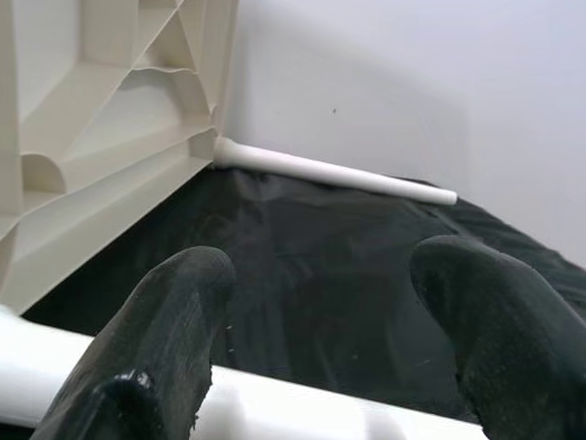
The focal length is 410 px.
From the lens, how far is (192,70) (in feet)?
1.429

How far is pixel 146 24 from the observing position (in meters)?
0.305

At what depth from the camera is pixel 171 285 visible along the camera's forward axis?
0.074 meters

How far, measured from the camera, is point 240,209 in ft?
1.461

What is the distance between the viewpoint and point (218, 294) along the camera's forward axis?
0.088 meters

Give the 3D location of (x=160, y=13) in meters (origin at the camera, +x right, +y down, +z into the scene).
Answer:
(-0.106, -0.165, 0.321)

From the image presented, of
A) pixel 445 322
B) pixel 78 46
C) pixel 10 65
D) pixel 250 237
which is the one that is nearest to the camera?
pixel 445 322

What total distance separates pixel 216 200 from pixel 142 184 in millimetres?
82

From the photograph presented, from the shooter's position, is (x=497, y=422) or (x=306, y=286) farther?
(x=306, y=286)

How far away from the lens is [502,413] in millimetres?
69

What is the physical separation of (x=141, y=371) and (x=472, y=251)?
6.5 cm

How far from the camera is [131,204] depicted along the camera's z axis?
0.383 metres

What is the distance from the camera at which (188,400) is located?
7.2 centimetres

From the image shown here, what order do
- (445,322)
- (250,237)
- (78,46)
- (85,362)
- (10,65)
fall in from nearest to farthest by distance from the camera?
(85,362) → (445,322) → (10,65) → (78,46) → (250,237)

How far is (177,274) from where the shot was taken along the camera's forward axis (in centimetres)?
7.8

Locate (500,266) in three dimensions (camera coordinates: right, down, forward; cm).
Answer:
(3.8, 0.8, 7.5)

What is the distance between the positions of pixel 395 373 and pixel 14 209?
21.5cm

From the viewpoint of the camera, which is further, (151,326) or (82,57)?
(82,57)

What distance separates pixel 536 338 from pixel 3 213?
226mm

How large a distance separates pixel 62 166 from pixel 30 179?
18 mm

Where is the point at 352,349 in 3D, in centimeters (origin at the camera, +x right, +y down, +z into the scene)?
(3.5, 7.6, 24.2)

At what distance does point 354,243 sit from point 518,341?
1.122ft

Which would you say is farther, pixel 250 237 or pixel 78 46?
pixel 250 237
